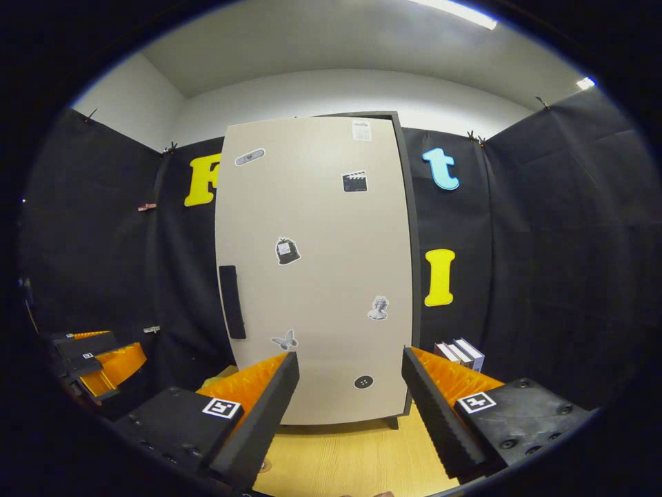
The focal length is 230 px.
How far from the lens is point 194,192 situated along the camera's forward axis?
2.843 ft

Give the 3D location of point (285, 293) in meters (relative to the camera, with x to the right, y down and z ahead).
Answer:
(-0.070, 0.076, 0.322)

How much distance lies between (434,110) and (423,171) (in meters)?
0.518

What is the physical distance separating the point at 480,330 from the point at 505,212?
0.637 m

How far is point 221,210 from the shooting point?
0.316 meters

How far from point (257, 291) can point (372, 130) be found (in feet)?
1.220

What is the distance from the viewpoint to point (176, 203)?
2.780ft

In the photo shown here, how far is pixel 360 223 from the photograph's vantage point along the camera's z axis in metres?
0.338

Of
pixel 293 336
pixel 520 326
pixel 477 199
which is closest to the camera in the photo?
pixel 293 336

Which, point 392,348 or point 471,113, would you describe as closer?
point 392,348

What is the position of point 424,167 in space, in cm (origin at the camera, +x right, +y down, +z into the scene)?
(41.7, -42.0, 87.4)

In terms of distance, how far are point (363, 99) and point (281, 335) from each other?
1.266 m

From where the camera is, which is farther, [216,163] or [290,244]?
[216,163]

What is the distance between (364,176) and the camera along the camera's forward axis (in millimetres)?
343

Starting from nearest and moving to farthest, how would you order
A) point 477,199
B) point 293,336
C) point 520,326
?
1. point 293,336
2. point 520,326
3. point 477,199

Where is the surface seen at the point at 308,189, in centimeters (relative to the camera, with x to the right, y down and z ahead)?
(-3.6, -10.4, 33.2)

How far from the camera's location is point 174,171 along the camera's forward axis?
34.27 inches

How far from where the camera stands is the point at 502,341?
67.7 centimetres

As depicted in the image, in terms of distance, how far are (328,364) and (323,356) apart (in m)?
0.019

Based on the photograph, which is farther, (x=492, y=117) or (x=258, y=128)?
(x=492, y=117)

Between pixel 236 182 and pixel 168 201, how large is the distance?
84.0 centimetres

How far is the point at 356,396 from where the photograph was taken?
323mm

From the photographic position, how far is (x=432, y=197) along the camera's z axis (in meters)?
0.864
